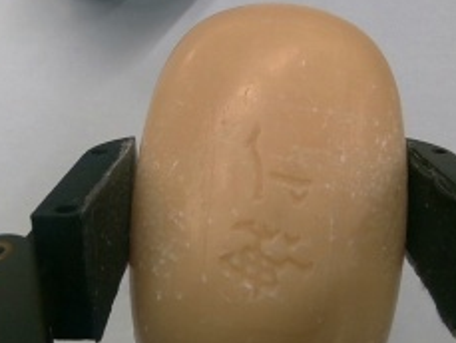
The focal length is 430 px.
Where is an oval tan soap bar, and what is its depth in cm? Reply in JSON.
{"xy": [269, 210], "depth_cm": 8.1}
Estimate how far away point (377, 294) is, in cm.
8.6
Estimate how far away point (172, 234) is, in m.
0.085
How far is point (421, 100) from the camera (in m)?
0.209
